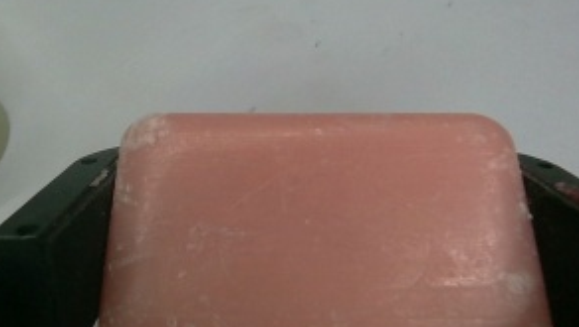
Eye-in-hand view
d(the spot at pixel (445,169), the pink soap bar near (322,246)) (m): 0.026
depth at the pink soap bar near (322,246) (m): 0.072
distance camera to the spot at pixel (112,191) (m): 0.078
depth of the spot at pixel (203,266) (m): 0.070
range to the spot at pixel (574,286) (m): 0.073
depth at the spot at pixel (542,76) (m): 0.149
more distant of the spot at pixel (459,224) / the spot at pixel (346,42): spot at pixel (346,42)
